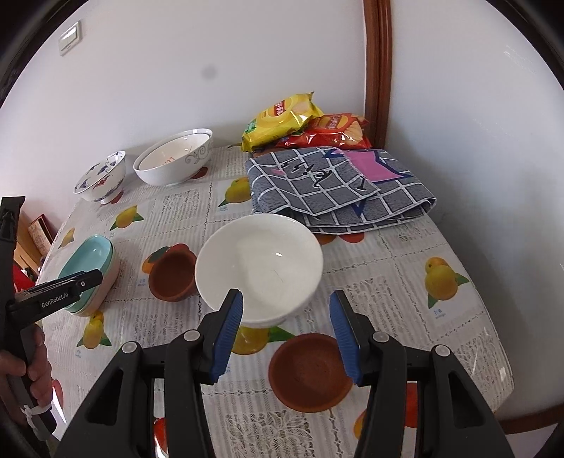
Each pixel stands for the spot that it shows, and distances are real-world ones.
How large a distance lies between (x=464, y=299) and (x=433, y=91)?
411 millimetres

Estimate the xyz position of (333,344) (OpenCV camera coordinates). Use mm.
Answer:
(41, 90, 171)

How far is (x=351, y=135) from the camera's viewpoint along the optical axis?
0.374 m

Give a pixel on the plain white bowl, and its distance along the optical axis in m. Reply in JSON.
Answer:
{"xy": [259, 267], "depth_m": 0.251}

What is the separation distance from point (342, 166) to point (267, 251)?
0.195m

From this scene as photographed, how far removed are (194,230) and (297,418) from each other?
0.290m

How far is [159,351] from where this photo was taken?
68 millimetres

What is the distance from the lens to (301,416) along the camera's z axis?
0.150 metres

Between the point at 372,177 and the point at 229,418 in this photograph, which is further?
the point at 372,177

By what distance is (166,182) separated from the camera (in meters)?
0.381

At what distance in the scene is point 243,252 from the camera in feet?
0.795

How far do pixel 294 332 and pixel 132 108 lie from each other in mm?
635

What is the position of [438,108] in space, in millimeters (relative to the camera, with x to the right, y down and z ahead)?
(318, -277, 308)

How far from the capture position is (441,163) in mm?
362

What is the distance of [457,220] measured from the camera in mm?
353

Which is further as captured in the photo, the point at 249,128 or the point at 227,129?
the point at 227,129

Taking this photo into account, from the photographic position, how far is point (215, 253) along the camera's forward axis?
0.725 feet

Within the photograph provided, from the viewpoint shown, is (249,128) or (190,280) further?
(249,128)

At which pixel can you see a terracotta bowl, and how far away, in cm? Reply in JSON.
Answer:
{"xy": [173, 273], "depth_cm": 24.4}
